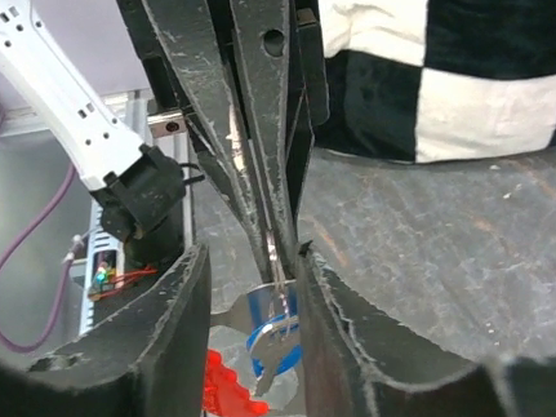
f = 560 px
measured depth of the spot at (248, 260) (centimetres): 64
the spot at (501, 393) z distance from camera (centimetres): 3
depth reading for the spot at (502, 340) (centimetres): 56
